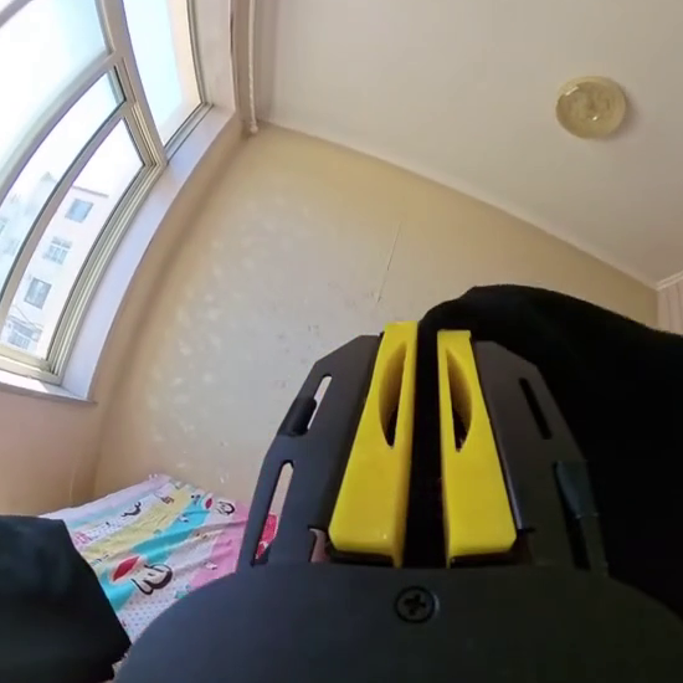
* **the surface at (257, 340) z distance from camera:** 2.18m
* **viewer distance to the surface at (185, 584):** 0.91m
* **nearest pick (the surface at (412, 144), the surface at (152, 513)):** the surface at (152, 513)
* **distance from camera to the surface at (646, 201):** 1.71m
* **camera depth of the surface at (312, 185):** 2.45m
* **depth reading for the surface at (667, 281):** 2.26m
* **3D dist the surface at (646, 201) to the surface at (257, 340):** 2.85m
